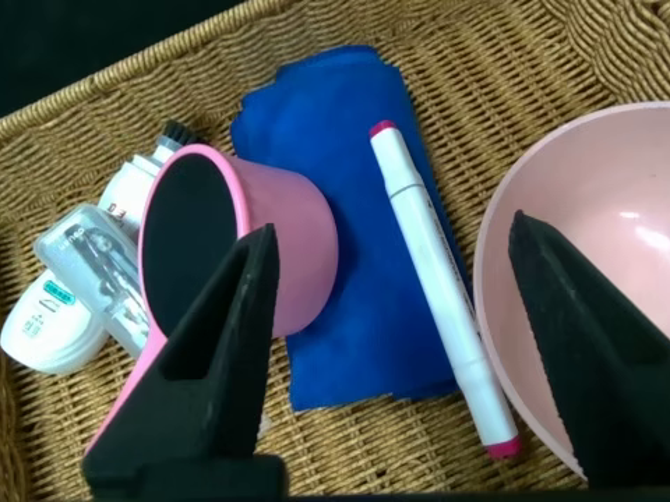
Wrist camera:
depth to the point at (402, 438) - 219 millimeters.
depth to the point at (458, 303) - 184 millimeters.
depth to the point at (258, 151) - 239 millimeters.
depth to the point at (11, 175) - 268 millimeters.
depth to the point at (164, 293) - 200 millimeters.
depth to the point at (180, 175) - 196 millimeters.
